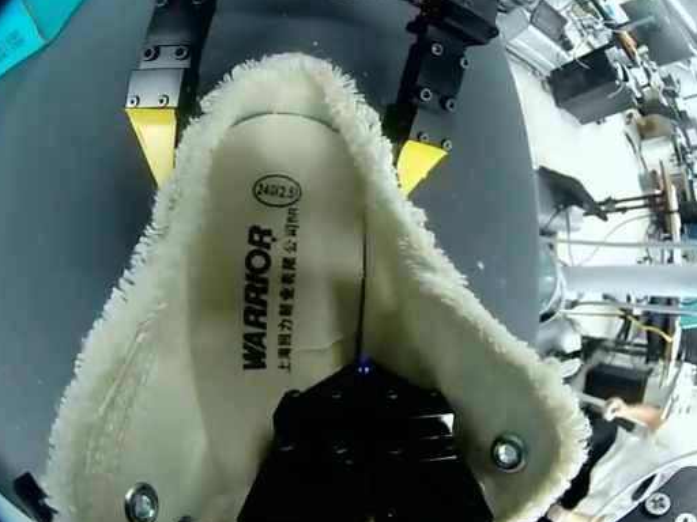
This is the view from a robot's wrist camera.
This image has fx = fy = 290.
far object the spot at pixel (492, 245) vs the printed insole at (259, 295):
The spot at pixel (492, 245)
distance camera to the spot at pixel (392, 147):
106 millimeters
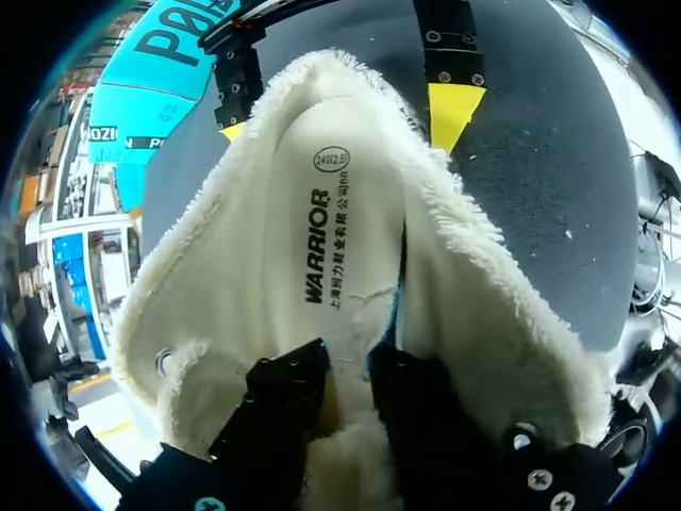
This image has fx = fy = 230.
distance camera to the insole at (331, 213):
94 millimeters
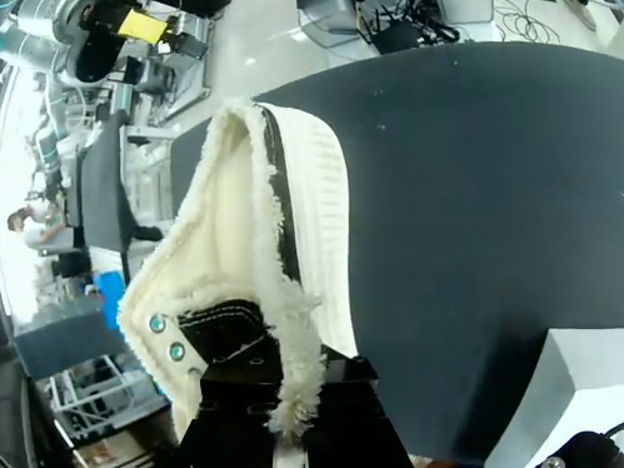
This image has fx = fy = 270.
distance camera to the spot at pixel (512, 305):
266 millimeters
